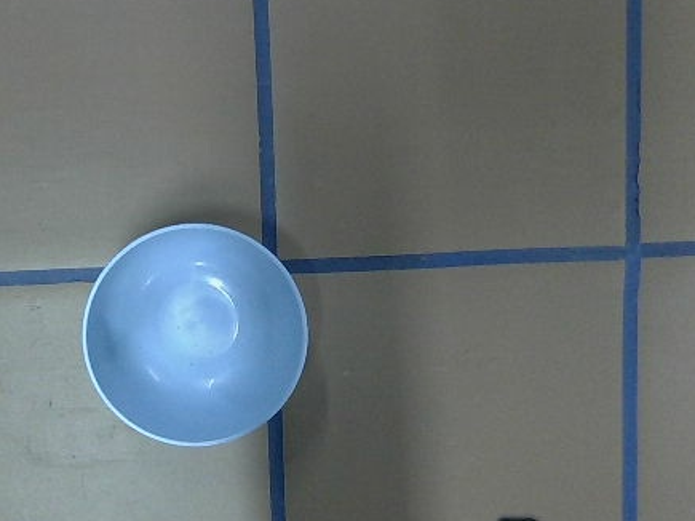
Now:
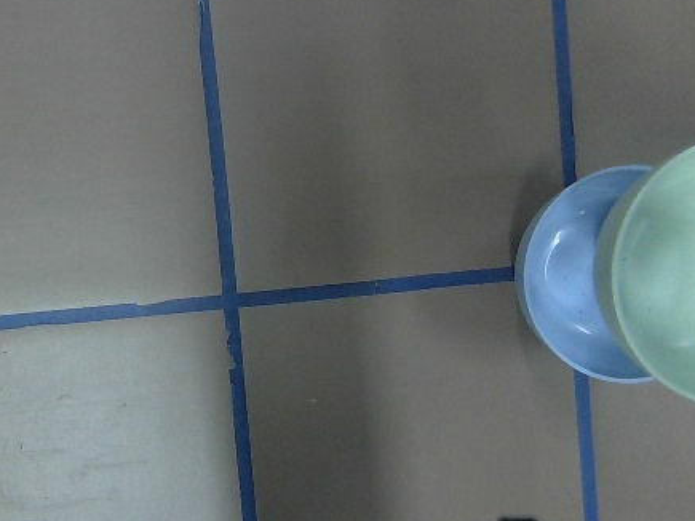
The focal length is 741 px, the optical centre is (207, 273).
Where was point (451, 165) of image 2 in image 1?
[508, 138]
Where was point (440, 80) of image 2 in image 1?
[502, 49]
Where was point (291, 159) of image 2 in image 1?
[341, 124]
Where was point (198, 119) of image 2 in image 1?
[247, 78]
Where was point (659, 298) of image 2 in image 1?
out of view
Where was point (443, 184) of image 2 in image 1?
[498, 158]
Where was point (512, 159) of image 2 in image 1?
[572, 135]
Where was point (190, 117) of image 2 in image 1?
[239, 76]
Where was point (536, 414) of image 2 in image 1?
[579, 401]
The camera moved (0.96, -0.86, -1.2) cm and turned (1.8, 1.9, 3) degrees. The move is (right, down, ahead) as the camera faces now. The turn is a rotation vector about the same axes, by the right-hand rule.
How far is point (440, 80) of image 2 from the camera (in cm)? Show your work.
Match in image 1: (502, 49)
Lens distortion: small
Without the rotation = (502, 49) rotated by (-1.8, -1.9, -3) degrees = (460, 63)
Disparity in x = 460 − 440 = 20 px
Pixels from centre = 460 − 207 = 253 px
Depth = (focal length × move right − pixels from centre × move ahead) ÷ disparity = (741 × 0.96 − 253 × (-1.2)) ÷ 20 = (711.36 − (-303.6)) ÷ 20 = 1014.96 ÷ 20 = 50.7 cm
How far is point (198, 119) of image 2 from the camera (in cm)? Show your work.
Match in image 1: (247, 78)
Lens distortion: small
Without the rotation = (247, 78) rotated by (-1.8, -1.9, -3) degrees = (213, 102)
Disparity in y = 102 − 119 = -17 px
Pixels from centre = 102 − 273 = -171 px
Depth = (focal length × move down − pixels from centre × move ahead) ÷ disparity = (741 × (-0.86) − (-171) × (-1.2)) ÷ (-17) = (-637.26 − 205.2) ÷ (-17) = -842.46 ÷ (-17) = 49.6 cm
